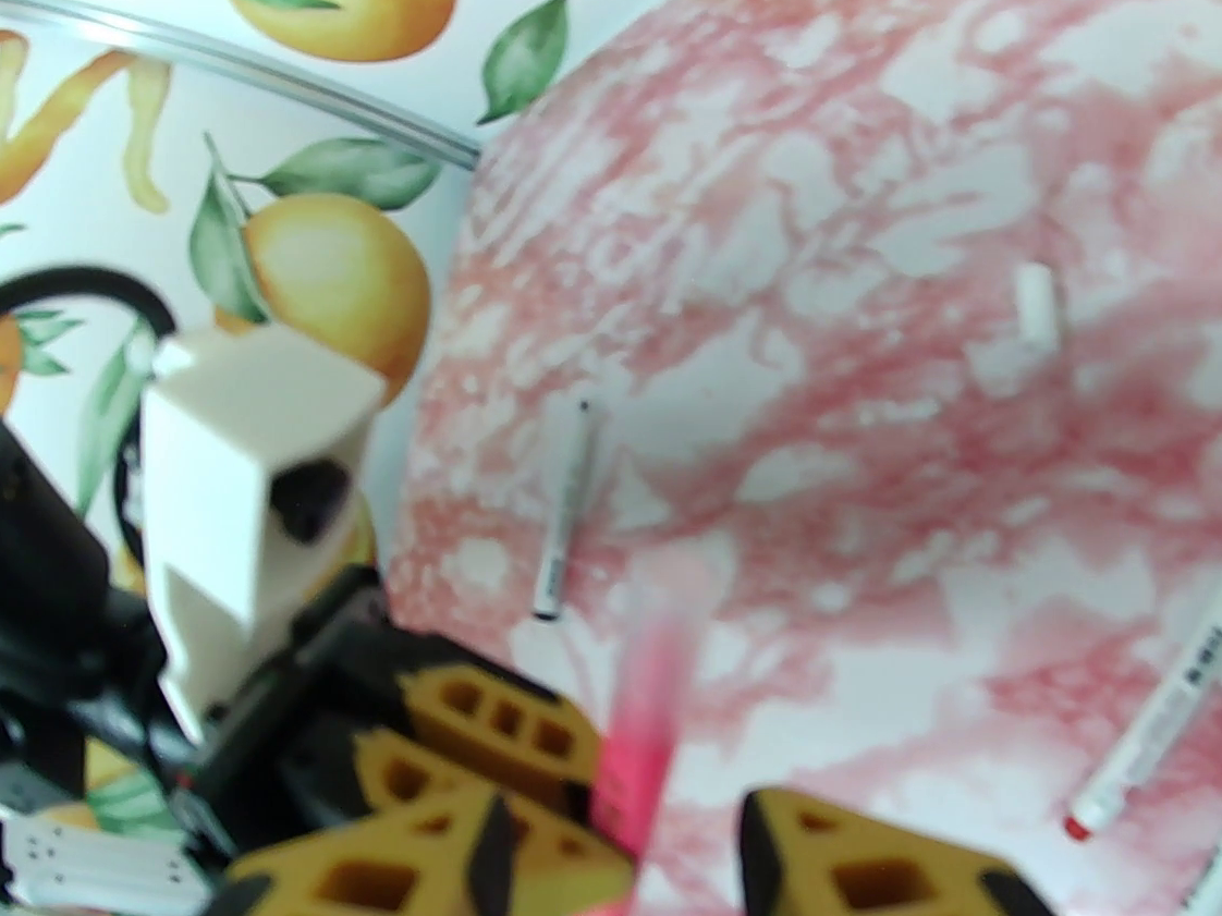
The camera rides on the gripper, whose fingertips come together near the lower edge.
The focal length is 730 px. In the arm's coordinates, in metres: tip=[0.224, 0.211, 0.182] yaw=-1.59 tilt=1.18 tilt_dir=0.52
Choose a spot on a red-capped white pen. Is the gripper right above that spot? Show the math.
Red-capped white pen: pixel (1201, 652)
Where the gripper would land: (1057, 760)
Offset right in the picture ≈ 0.058 m
Offset up in the picture ≈ 0.022 m
Picture right, in the arm's axes = (cos(yaw), sin(yaw)) = (cos(-1.59), sin(-1.59)) = (-0.019, -1.000)
Picture up, in the arm's axes = (-sin(yaw), cos(yaw)) = (1.000, -0.019)
Move = offset right · picture right + offset up · picture up = 0.058 · (-0.019, -1.000) + 0.022 · (1.000, -0.019) = (0.021, -0.058) m
Target = tip + move = (0.224, 0.211) + (0.021, -0.058) = (0.245, 0.153) m
Distance to move = √(0.021² + (-0.058)²) = 0.062 m
Lined up (within 0.02 m)? 0.062 ≥ 0.02, so no
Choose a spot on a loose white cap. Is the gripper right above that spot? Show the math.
Loose white cap: pixel (1036, 310)
Where the gripper would land: (1057, 760)
Offset right in the picture ≈ 0.030 m, after correcting for the viewing angle (in raw pixels, the point is left of the landing spot)
Offset up in the picture ≈ 0.153 m
Picture right, in the arm's axes = (cos(yaw), sin(yaw)) = (cos(-1.59), sin(-1.59)) = (-0.019, -1.000)
Picture up, in the arm's axes = (-sin(yaw), cos(yaw)) = (1.000, -0.019)
Move = offset right · picture right + offset up · picture up = 0.030 · (-0.019, -1.000) + 0.153 · (1.000, -0.019) = (0.152, -0.033) m
Target = tip + move = (0.224, 0.211) + (0.152, -0.033) = (0.376, 0.178) m
Distance to move = √(0.152² + (-0.033)²) = 0.156 m
Lined up (within 0.02 m)? 0.156 ≥ 0.02, so no
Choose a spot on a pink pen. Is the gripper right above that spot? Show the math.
Pink pen: pixel (646, 697)
Where the gripper would land: (1057, 760)
Offset right in the picture ≈ -0.018 m
Offset up in the picture ≈ 0.023 m
Picture right, in the arm's axes = (cos(yaw), sin(yaw)) = (cos(-1.59), sin(-1.59)) = (-0.019, -1.000)
Picture up, in the arm's axes = (-sin(yaw), cos(yaw)) = (1.000, -0.019)
Move = offset right · picture right + offset up · picture up = -0.018 · (-0.019, -1.000) + 0.023 · (1.000, -0.019) = (0.023, 0.018) m
Target = tip + move = (0.224, 0.211) + (0.023, 0.018) = (0.247, 0.229) m
Distance to move = √(0.023² + 0.018²) = 0.029 m
Lined up (within 0.02 m)? 0.029 ≥ 0.02, so no
